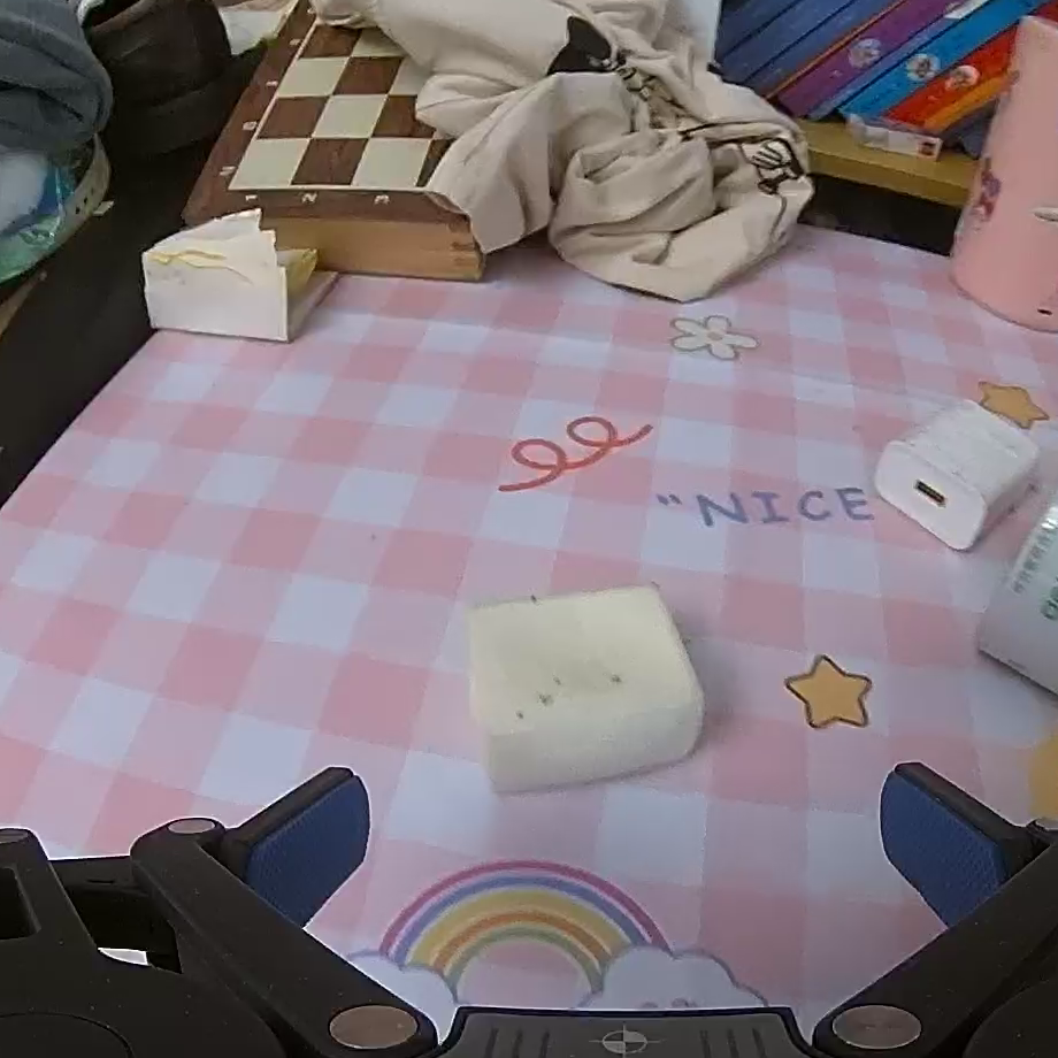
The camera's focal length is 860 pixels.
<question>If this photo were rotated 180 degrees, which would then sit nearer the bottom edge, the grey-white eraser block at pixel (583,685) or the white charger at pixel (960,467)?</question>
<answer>The white charger.</answer>
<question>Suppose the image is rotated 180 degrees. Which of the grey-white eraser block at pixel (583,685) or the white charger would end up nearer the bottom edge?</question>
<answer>The white charger.</answer>
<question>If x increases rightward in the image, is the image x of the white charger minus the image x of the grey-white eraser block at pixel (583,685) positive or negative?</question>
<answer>Positive.</answer>
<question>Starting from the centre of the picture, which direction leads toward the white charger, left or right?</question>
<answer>Right.</answer>
